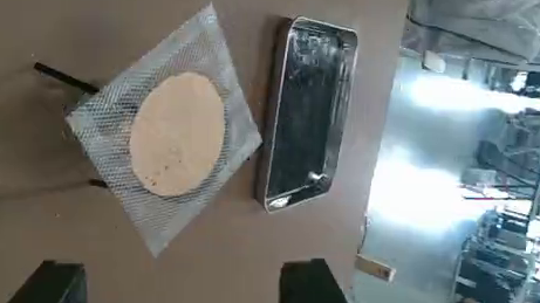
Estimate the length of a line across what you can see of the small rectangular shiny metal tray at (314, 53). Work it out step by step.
Actual size ≈ 26.7 cm
Edge pixels: (293, 204), (320, 22)
Size in the image = √((320 - 293)² + (204 - 22)²) = 184 px
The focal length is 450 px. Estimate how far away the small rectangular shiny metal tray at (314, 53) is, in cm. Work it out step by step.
Distance from the camera = focal length × actual size / size in the image = 450 × 26.7 / 184 = 65.3 cm
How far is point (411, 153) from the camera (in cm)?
361.8
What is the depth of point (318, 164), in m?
0.731
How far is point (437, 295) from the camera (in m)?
5.158
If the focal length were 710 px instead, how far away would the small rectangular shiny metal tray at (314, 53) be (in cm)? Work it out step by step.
Distance from the camera = focal length × actual size / size in the image = 710 × 26.7 / 184 = 103.0 cm
